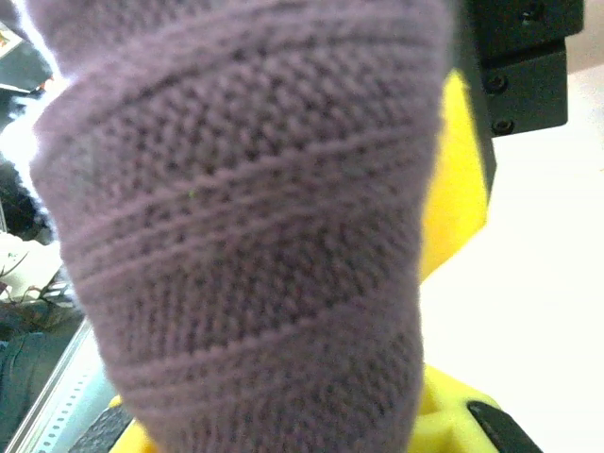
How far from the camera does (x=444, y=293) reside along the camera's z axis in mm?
399

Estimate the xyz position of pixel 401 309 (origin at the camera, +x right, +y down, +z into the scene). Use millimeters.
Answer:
(15, 12, 56)

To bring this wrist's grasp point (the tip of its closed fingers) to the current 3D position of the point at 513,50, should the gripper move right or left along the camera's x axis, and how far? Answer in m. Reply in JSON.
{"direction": "right", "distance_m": 0.058}

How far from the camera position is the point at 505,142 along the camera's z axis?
19.47 inches

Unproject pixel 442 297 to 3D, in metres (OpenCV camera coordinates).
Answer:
(0.152, 0.076, 0.396)

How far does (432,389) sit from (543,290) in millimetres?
355

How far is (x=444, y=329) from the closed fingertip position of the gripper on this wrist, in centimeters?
32.2

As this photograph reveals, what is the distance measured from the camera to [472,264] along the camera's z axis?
0.404 meters

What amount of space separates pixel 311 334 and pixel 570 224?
0.431m

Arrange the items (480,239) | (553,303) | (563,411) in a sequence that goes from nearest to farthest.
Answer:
(563,411)
(553,303)
(480,239)

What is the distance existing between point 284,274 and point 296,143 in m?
0.017

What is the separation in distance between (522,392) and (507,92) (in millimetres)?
296

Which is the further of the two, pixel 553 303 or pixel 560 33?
pixel 553 303

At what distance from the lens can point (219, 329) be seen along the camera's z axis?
0.050 m

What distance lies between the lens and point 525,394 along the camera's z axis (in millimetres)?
306

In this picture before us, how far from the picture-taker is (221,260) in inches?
1.89

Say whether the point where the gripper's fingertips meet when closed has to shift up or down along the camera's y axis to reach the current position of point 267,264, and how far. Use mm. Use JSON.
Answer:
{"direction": "up", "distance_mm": 29}

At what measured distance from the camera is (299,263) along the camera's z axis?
1.95 inches

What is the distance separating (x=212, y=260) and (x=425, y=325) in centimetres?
38.1

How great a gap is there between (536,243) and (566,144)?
0.499 feet

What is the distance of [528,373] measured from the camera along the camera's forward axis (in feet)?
1.031

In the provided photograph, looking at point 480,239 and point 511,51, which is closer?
point 511,51

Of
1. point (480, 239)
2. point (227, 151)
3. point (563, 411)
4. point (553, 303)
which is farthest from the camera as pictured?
point (480, 239)

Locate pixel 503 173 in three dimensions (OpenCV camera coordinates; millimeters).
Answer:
(256, -67, 464)

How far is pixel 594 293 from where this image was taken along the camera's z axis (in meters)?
0.328

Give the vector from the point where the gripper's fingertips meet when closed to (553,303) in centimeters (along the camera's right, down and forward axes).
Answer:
(23.3, 3.8, 24.6)
